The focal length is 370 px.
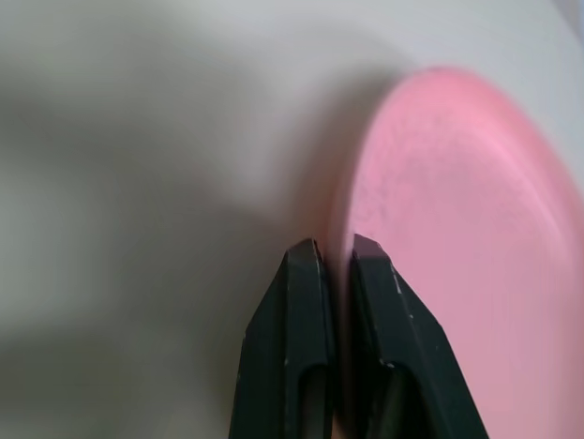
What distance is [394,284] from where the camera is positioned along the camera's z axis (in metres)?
0.071

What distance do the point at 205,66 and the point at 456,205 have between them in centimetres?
11.3

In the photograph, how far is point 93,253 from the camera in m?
0.082

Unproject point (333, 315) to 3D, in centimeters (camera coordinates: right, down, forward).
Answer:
(0.8, 1.9, 7.4)

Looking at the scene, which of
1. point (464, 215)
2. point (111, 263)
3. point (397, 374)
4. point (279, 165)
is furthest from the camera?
point (464, 215)

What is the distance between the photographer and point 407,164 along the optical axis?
0.444ft

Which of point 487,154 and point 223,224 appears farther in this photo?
point 487,154

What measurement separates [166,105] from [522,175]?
0.183 metres

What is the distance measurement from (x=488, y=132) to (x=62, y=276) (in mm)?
184

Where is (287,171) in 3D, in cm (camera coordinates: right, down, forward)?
(-0.2, -1.5, 11.6)

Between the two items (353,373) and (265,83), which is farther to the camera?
(265,83)

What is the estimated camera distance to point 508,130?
18.4 cm

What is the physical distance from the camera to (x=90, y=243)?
81mm

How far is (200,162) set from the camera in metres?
0.099

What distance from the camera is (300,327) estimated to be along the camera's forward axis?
63 millimetres

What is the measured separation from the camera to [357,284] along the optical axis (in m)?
0.072

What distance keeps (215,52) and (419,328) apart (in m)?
0.096
